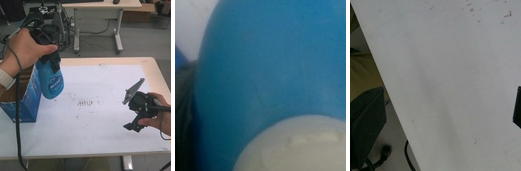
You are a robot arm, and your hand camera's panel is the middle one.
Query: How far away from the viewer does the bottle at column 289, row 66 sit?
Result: 73 millimetres
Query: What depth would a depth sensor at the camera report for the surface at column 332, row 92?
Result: 73 millimetres
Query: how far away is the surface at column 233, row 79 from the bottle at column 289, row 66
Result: 15 millimetres
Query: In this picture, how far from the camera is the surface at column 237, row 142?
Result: 73 millimetres
